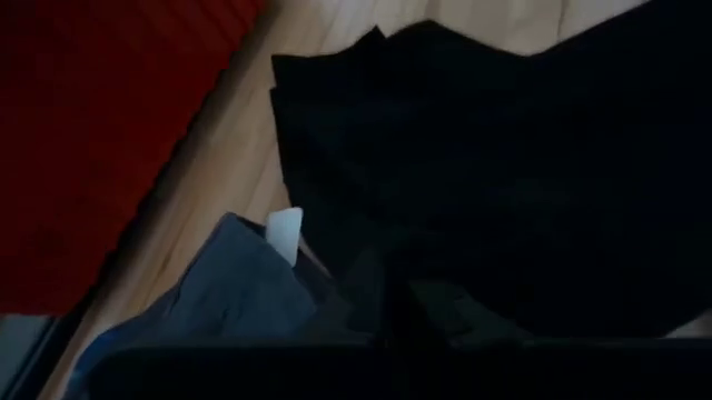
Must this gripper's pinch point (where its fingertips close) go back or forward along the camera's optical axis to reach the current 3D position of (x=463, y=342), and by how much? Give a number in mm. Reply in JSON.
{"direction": "back", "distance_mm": 54}

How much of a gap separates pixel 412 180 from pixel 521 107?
109 millimetres

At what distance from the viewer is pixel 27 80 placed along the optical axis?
0.821 ft

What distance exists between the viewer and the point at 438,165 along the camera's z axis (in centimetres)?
29.7

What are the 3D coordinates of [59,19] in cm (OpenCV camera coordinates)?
(-21.7, -13.4, 25.9)

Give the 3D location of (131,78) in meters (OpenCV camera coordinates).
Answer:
(-0.200, -0.111, 0.315)

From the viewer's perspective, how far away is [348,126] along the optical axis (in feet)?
1.126

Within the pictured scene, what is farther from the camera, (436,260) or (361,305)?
(436,260)

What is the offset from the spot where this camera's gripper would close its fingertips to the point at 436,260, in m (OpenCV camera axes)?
(0.045, 0.021, 0.142)

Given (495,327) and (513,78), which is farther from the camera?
(513,78)

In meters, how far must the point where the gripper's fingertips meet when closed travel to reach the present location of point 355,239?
0.174

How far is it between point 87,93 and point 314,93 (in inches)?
7.76

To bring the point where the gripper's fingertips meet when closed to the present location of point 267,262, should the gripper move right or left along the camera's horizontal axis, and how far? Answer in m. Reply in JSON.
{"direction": "left", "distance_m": 0.065}

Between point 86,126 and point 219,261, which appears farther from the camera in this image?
point 86,126

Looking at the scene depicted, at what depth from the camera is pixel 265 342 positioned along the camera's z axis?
0.035 metres

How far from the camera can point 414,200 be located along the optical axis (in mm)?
286

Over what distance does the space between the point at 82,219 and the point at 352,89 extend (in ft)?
0.889

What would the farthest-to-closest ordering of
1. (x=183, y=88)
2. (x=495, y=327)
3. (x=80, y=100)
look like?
(x=183, y=88)
(x=80, y=100)
(x=495, y=327)

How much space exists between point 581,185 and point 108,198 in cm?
38.7

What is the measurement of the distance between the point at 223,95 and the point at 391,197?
0.929 feet

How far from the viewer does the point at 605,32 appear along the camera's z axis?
0.962 ft

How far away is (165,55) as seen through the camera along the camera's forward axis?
0.340 metres

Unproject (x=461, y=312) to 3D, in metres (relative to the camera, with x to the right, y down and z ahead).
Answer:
(0.019, 0.020, 0.066)

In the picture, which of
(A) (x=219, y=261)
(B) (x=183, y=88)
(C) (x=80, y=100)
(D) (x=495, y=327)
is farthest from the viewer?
(B) (x=183, y=88)

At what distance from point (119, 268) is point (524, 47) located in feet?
1.520

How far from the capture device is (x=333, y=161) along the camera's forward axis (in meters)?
0.326

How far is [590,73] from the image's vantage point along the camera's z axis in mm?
286
